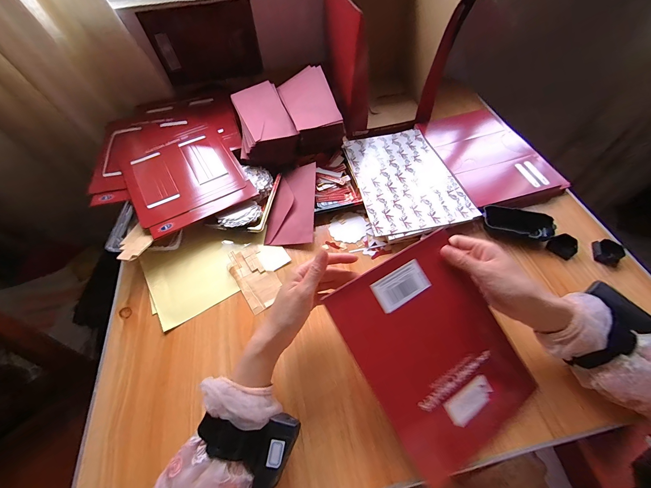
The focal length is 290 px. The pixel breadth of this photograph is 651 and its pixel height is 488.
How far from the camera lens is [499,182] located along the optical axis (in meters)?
0.606

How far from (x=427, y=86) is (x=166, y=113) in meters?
0.594

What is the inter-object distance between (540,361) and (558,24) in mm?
1120

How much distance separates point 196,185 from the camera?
0.552 m

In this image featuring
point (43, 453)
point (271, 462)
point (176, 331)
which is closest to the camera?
point (271, 462)

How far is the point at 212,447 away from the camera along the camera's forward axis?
0.937 ft

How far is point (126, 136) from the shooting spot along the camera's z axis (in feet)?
2.049

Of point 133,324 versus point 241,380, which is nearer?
point 241,380

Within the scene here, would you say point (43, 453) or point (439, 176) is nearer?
point (439, 176)

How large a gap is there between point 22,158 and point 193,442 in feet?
3.039

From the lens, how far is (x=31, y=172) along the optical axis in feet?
2.595

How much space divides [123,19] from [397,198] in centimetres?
65.9

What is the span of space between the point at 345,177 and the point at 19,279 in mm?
1151

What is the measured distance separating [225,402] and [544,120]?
1566 mm

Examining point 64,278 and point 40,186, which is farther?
point 64,278

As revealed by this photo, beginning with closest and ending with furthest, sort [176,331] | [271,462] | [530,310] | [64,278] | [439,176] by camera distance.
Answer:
[271,462]
[530,310]
[176,331]
[439,176]
[64,278]

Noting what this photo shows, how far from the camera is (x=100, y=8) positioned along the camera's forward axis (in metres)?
0.548

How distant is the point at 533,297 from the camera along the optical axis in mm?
335

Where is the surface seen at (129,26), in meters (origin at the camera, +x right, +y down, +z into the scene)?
(-0.406, -0.450, 0.593)

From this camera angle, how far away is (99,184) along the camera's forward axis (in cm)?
55.5

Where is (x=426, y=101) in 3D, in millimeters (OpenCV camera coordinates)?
(220, -309, 621)

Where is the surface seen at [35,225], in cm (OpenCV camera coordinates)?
(-90.2, -5.8, 89.0)

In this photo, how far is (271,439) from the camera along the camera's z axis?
0.302 m
